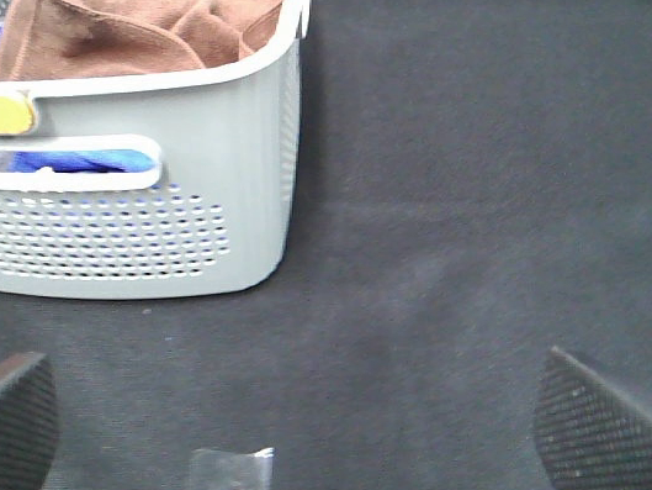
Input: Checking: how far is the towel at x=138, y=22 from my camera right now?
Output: Roughly 16.7 inches from the viewpoint.
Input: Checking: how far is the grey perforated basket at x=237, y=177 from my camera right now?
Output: 13.1 inches.
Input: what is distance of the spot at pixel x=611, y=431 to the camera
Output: About 3.9 inches from the camera.
